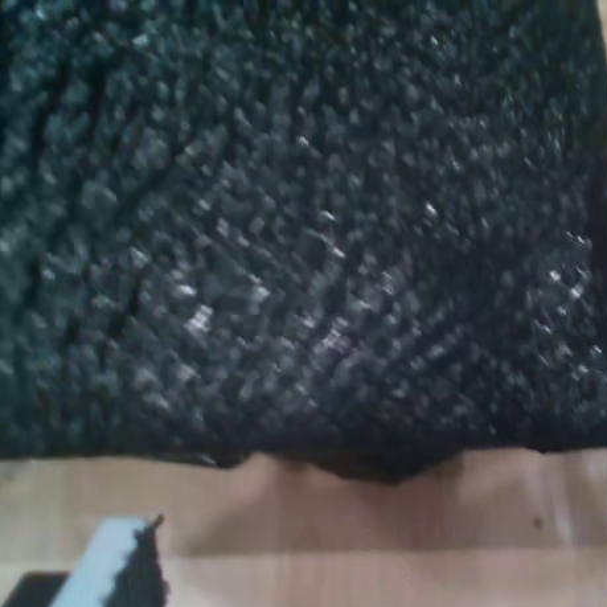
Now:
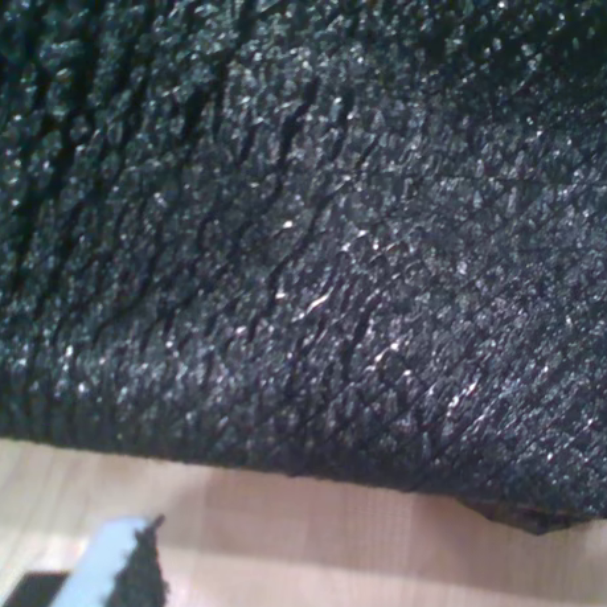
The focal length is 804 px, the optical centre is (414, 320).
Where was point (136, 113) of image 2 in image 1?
out of view
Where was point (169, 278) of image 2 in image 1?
out of view
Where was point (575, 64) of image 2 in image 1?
[344, 15]
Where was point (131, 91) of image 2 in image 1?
out of view
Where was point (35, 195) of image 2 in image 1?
out of view
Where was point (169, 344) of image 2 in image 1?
out of view
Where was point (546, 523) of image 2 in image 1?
[395, 469]
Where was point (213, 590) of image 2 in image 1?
hidden
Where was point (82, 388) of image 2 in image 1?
out of view
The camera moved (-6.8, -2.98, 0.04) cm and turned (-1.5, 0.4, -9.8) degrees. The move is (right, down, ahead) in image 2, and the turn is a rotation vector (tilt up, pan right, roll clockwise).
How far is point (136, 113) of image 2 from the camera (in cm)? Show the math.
Same point in image 1: out of view, so can't triangulate
Depth: about 25.9 cm
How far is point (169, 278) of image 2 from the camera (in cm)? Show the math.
Same point in image 1: out of view, so can't triangulate
Depth: about 24.1 cm
